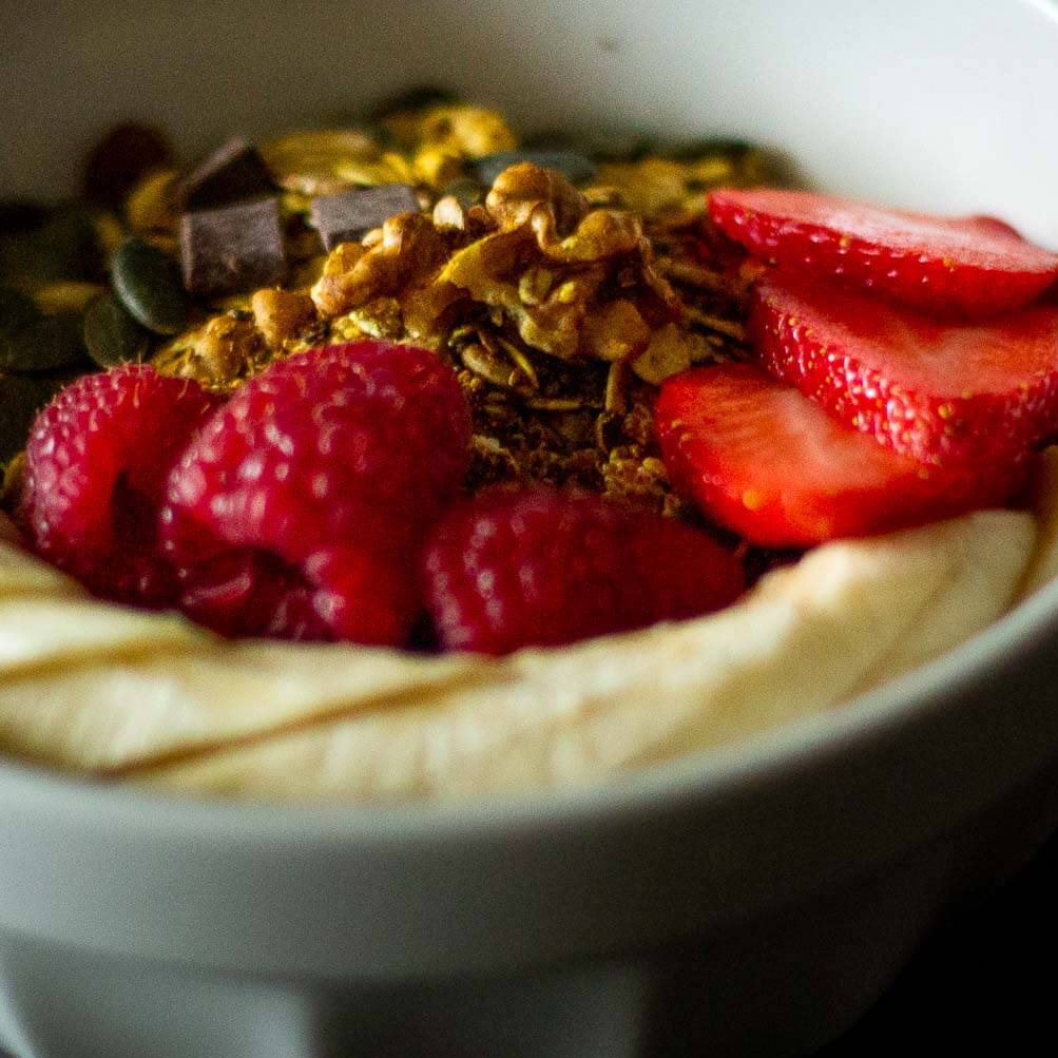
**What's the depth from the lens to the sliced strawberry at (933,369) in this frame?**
24.1 cm

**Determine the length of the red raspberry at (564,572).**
2.4 cm

